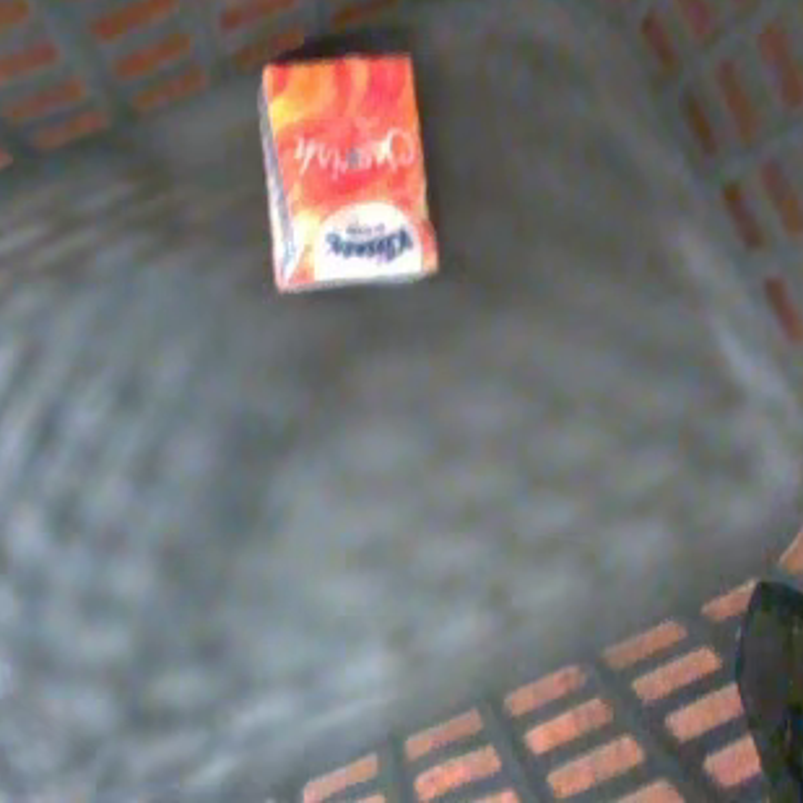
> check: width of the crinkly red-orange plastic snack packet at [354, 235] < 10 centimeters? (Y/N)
Y
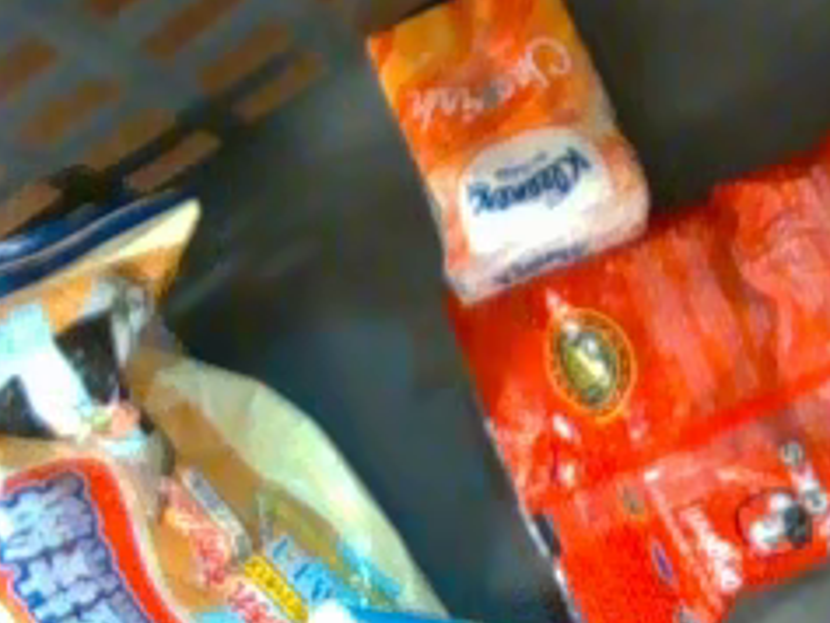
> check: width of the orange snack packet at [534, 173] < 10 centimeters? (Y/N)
Y
